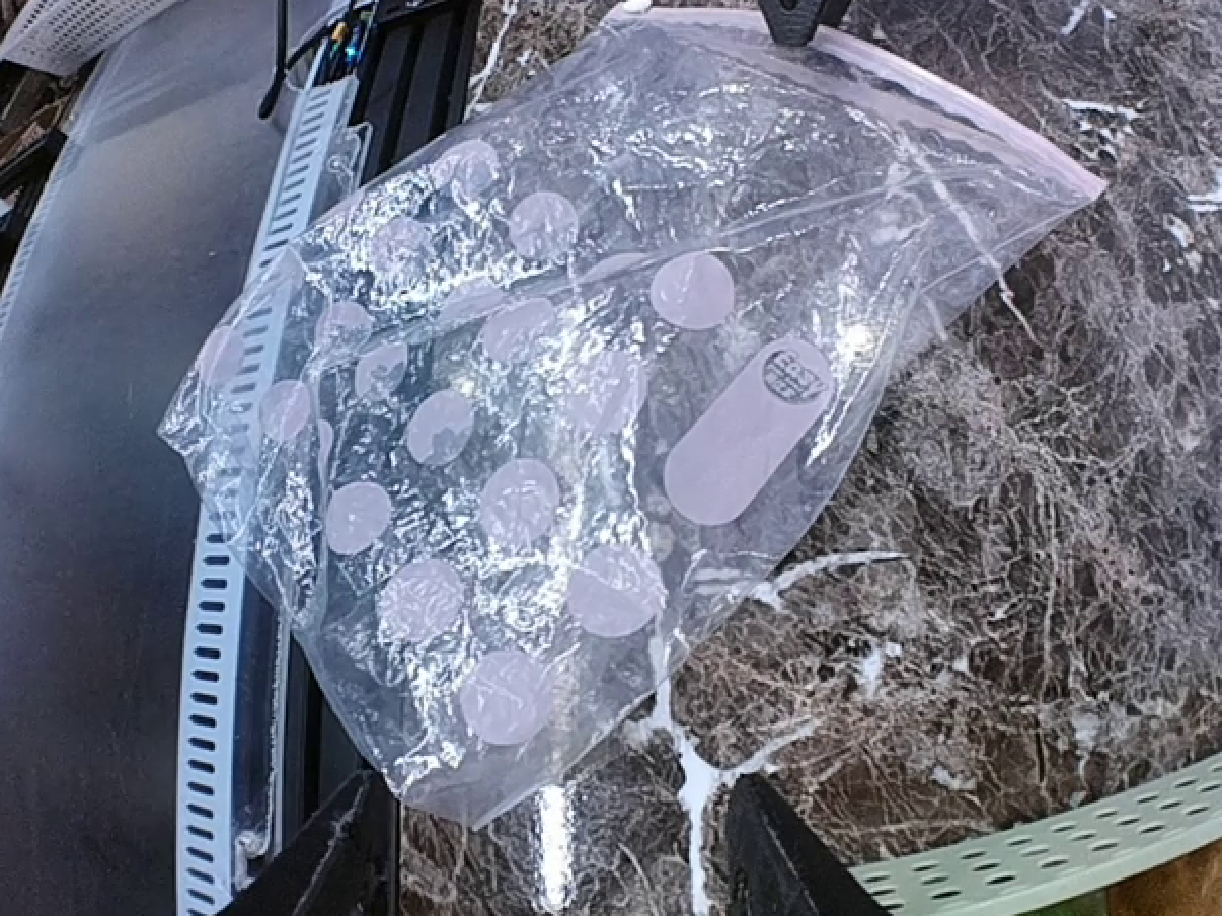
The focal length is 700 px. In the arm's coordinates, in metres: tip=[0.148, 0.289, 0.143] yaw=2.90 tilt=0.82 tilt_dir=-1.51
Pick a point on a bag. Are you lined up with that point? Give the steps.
Bag: at (533, 436)
Spot straight below the gripper: (686, 738)
Offset right in the picture ≈ -0.051 m
Offset up in the picture ≈ 0.110 m
Picture right, in the arm's axes = (cos(yaw), sin(yaw)) = (cos(2.90), sin(2.90)) = (-0.971, 0.239)
Picture up, in the arm's axes = (-sin(yaw), cos(yaw)) = (-0.239, -0.971)
Move = offset right × picture right + offset up × picture up = -0.051 × (-0.971, 0.239) + 0.110 × (-0.239, -0.971) = (0.023, -0.119) m
New position = tip + move = (0.148, 0.289) + (0.023, -0.119) = (0.171, 0.170) m
Length of the move = √(0.023² + (-0.119)²) = 0.121 m
Lined up (within 0.02 m)? 0.121 ≥ 0.02, so no
